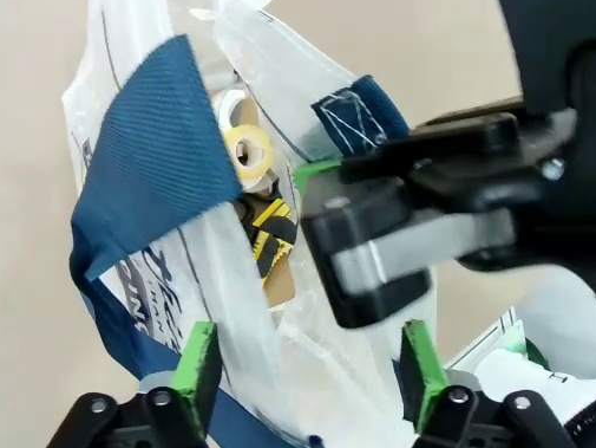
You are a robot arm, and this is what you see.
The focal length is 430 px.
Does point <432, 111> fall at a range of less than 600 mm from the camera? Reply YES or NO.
YES

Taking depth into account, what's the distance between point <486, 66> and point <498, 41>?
53 mm

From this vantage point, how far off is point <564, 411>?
476 mm

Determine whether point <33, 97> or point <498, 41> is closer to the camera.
Point <33, 97>

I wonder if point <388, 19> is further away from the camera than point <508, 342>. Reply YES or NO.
NO

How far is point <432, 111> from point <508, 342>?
417 mm

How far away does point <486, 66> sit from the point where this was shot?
511 mm

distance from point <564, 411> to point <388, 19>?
566 mm

